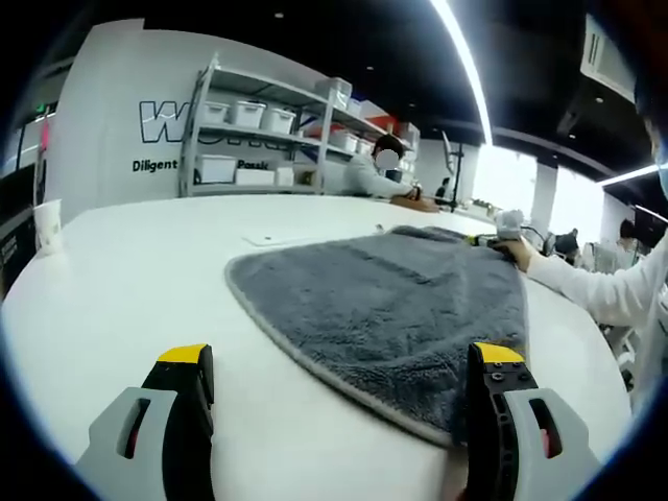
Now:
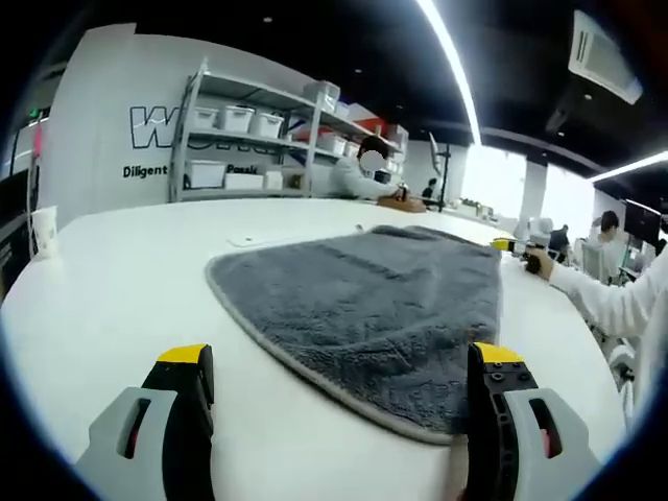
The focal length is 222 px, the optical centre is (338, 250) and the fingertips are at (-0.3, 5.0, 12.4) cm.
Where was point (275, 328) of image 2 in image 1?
[312, 342]
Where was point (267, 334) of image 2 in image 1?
[305, 350]
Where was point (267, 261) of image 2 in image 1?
[290, 262]
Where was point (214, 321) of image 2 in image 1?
[236, 329]
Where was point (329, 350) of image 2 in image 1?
[378, 367]
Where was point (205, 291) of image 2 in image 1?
[225, 295]
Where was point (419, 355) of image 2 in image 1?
[464, 368]
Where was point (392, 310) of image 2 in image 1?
[431, 319]
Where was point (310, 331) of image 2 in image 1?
[352, 345]
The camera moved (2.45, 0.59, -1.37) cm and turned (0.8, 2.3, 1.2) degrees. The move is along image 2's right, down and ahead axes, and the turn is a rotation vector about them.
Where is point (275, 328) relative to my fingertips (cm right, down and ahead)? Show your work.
In image 1: (312, 342)
Lens distortion: too large to triangulate
Depth by eye ≈ 15.8 cm
Right of the camera ≈ -4.9 cm
Down from the camera ≈ 6.0 cm
Offset = (right, down, depth) − fingertips = (-4.9, 6.0, 15.8) − (-0.3, 5.0, 12.4) = (-4.6, 1.0, 3.4) cm
Between the fingers? no
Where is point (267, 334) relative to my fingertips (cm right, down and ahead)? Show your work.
In image 1: (305, 350)
Lens distortion: too large to triangulate
Depth by eye ≈ 15.0 cm
Right of the camera ≈ -5.3 cm
Down from the camera ≈ 6.2 cm
Offset = (right, down, depth) − fingertips = (-5.3, 6.2, 15.0) − (-0.3, 5.0, 12.4) = (-5.0, 1.2, 2.6) cm
Between the fingers? no
